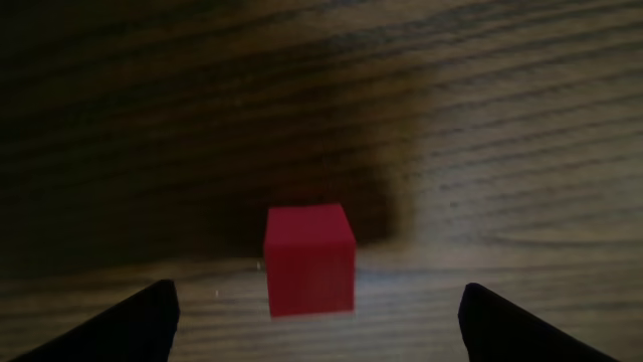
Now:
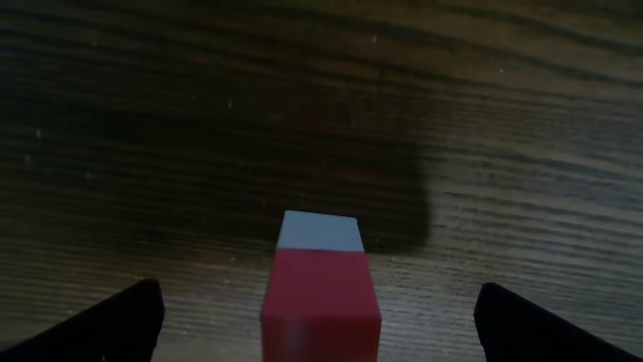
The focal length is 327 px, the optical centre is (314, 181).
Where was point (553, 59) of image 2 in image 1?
out of view
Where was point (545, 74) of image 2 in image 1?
out of view
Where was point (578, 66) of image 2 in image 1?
out of view
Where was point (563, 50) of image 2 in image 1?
out of view
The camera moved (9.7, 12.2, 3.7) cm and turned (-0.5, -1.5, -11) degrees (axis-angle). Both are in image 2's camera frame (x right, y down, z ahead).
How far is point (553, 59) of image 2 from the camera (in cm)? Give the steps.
Same point in image 1: out of view, so can't triangulate
Estimated depth ≈ 10.2 cm
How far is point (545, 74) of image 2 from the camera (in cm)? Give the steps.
Same point in image 1: out of view, so can't triangulate
Estimated depth ≈ 10.4 cm
